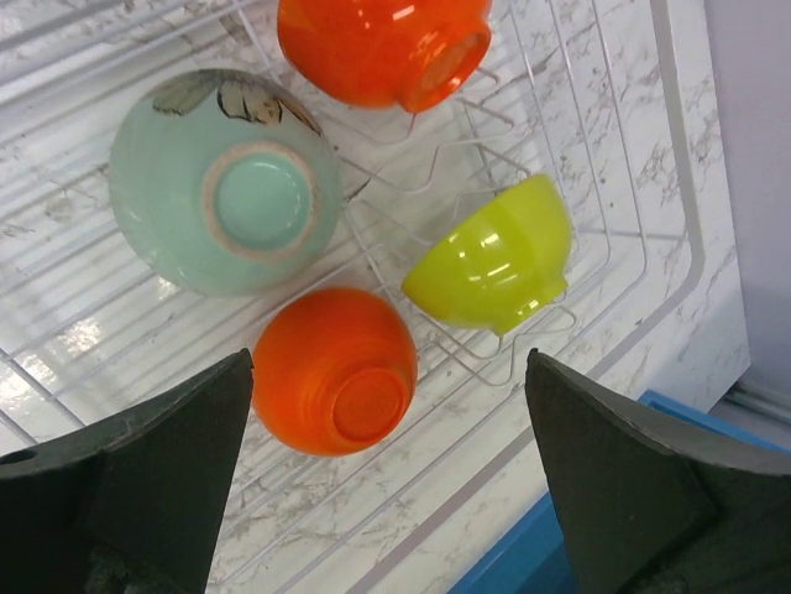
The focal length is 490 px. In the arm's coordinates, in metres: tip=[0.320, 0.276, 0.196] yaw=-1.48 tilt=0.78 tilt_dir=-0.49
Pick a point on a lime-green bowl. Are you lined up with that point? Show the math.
Lime-green bowl: at (492, 272)
Where the gripper would land if it went straight down: (277, 292)
Offset right in the picture: about 0.101 m
Offset up in the picture: about 0.009 m
Picture right, in the arm's axes = (cos(yaw), sin(yaw)) = (cos(-1.48), sin(-1.48)) = (0.091, -0.996)
Picture up, in the arm's axes = (-sin(yaw), cos(yaw)) = (0.996, 0.091)
Move = offset right * picture right + offset up * picture up = 0.101 * (0.091, -0.996) + 0.009 * (0.996, 0.091) = (0.018, -0.100) m
New position = tip + move = (0.320, 0.276) + (0.018, -0.100) = (0.338, 0.176) m
Distance to move = sqrt(0.018^2 + (-0.100)^2) = 0.102 m
Lined up (within 0.02 m)? 0.102 >= 0.02, so no
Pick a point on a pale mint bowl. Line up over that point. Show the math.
Pale mint bowl: at (226, 197)
Where the gripper would land if it went straight down: (277, 292)
Offset right in the picture: about -0.027 m
Offset up in the picture: about 0.049 m
Picture right, in the arm's axes = (cos(yaw), sin(yaw)) = (cos(-1.48), sin(-1.48)) = (0.091, -0.996)
Picture up, in the arm's axes = (-sin(yaw), cos(yaw)) = (0.996, 0.091)
Move = offset right * picture right + offset up * picture up = -0.027 * (0.091, -0.996) + 0.049 * (0.996, 0.091) = (0.046, 0.031) m
New position = tip + move = (0.320, 0.276) + (0.046, 0.031) = (0.366, 0.307) m
Distance to move = sqrt(0.046^2 + 0.031^2) = 0.055 m
Lined up to begin with (within 0.02 m)? 0.055 >= 0.02, so no
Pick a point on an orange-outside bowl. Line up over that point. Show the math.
Orange-outside bowl: at (334, 358)
Where the gripper would land if it went straight down: (277, 292)
Offset right in the picture: about 0.029 m
Offset up in the picture: about -0.041 m
Picture right, in the arm's axes = (cos(yaw), sin(yaw)) = (cos(-1.48), sin(-1.48)) = (0.091, -0.996)
Picture up, in the arm's axes = (-sin(yaw), cos(yaw)) = (0.996, 0.091)
Move = offset right * picture right + offset up * picture up = 0.029 * (0.091, -0.996) + (-0.041) * (0.996, 0.091) = (-0.038, -0.033) m
New position = tip + move = (0.320, 0.276) + (-0.038, -0.033) = (0.282, 0.243) m
Distance to move = sqrt((-0.038)^2 + (-0.033)^2) = 0.050 m
Lined up to begin with (within 0.02 m)? 0.050 >= 0.02, so no
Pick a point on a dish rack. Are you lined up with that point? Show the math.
Dish rack: at (100, 334)
Where the gripper would land if it went straight down: (277, 292)
Offset right in the picture: about -0.086 m
Offset up in the picture: about -0.028 m
Picture right, in the arm's axes = (cos(yaw), sin(yaw)) = (cos(-1.48), sin(-1.48)) = (0.091, -0.996)
Picture up, in the arm's axes = (-sin(yaw), cos(yaw)) = (0.996, 0.091)
Move = offset right * picture right + offset up * picture up = -0.086 * (0.091, -0.996) + (-0.028) * (0.996, 0.091) = (-0.036, 0.083) m
New position = tip + move = (0.320, 0.276) + (-0.036, 0.083) = (0.284, 0.359) m
Distance to move = sqrt((-0.036)^2 + 0.083^2) = 0.090 m
Lined up (within 0.02 m)? 0.090 >= 0.02, so no
